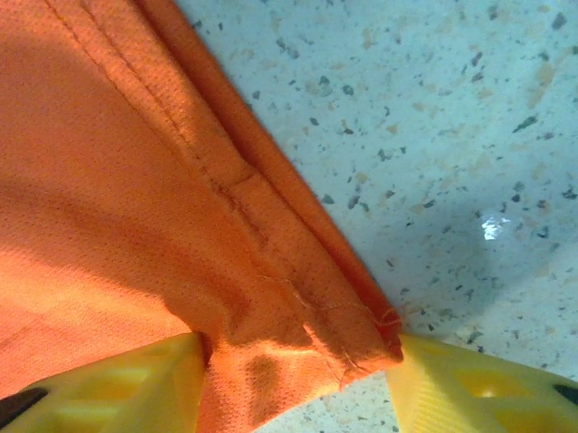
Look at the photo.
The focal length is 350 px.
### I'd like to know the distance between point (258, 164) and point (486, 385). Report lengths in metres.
approx 0.067 metres

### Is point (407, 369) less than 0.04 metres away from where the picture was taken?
Nope

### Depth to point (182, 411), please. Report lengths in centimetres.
Depth: 7.7 centimetres.

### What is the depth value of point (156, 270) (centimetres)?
I'd estimate 9.0 centimetres.

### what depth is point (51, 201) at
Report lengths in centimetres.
Approximately 9.0 centimetres.

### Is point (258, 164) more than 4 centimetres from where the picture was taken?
Yep

